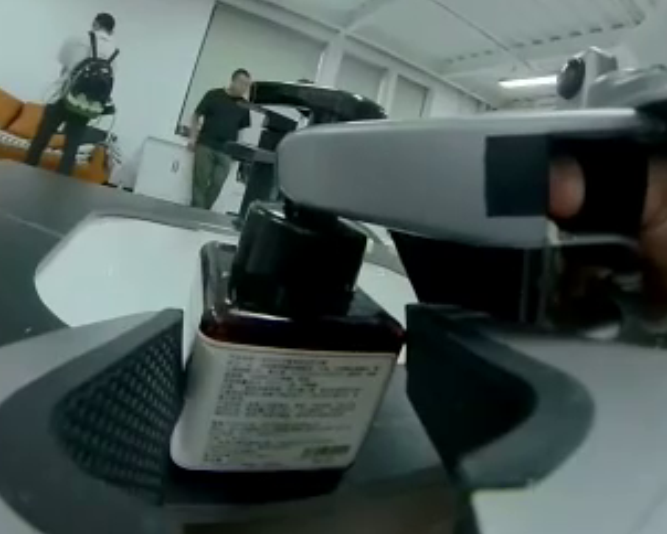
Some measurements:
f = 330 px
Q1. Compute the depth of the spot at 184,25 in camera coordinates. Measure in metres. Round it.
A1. 2.78

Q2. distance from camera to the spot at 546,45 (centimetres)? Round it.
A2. 283

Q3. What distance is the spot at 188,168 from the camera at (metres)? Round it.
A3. 3.00

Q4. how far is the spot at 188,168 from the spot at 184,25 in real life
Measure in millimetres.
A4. 1718

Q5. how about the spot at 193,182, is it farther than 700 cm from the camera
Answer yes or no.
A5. no

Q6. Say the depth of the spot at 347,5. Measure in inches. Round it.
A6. 121

